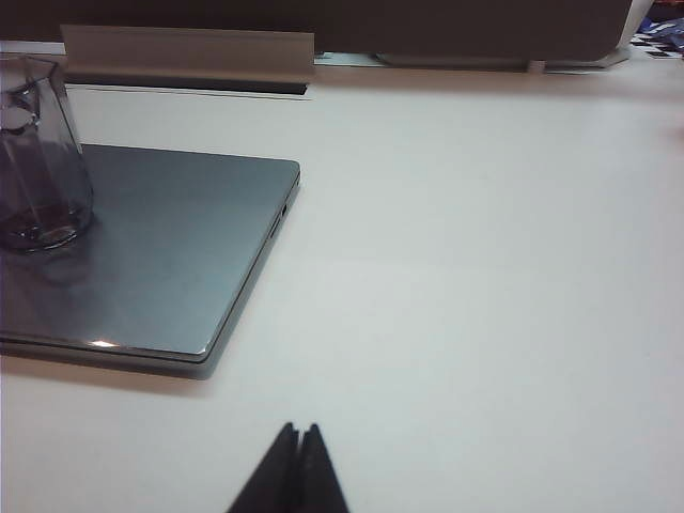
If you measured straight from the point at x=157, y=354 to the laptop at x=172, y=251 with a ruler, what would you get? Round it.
9 centimetres.
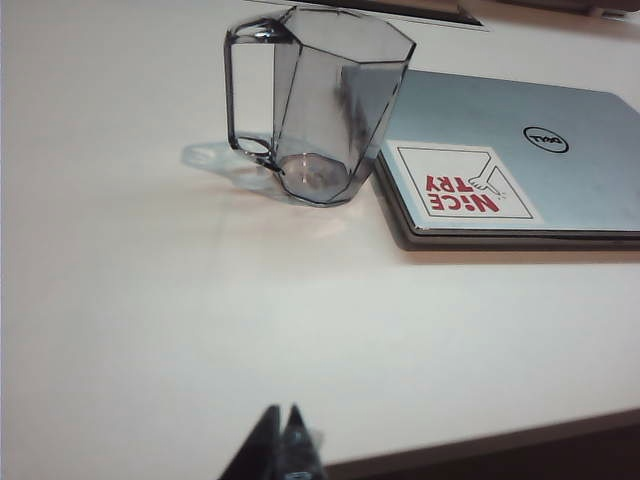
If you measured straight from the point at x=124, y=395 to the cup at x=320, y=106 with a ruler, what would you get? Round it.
17 centimetres.
